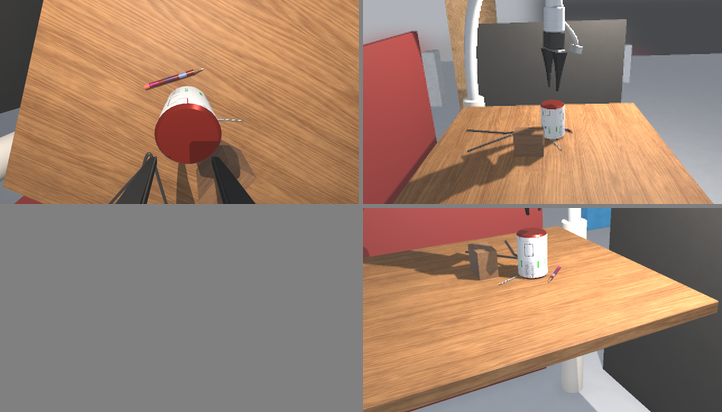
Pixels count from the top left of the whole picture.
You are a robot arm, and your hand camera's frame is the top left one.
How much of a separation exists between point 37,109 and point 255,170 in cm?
43.4

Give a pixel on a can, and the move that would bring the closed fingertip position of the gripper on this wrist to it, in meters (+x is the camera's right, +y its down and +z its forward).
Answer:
[187,127], offset (0.005, -0.018, 0.041)

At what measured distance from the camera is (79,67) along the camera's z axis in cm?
25.7

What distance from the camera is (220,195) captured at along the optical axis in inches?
9.20

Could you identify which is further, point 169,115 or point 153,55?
point 153,55

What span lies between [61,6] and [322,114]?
0.463 metres

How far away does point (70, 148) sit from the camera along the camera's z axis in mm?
303

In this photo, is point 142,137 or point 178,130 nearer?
point 178,130

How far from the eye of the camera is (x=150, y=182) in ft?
0.311

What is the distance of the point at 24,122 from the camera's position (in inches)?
11.48

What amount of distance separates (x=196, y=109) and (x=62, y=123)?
0.917 ft

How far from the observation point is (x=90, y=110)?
278mm

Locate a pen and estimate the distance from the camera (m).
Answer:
(171, 78), 0.247 m

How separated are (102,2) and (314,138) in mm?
426

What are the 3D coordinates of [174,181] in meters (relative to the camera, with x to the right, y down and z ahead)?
(-0.011, 0.166, 0.315)

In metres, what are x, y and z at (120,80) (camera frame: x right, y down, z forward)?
(-0.101, -0.038, 0.260)

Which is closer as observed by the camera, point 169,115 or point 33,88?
point 169,115

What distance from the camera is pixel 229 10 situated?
0.224 metres

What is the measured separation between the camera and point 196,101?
0.545 feet

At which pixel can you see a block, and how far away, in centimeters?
(232, 163), 22.1 centimeters
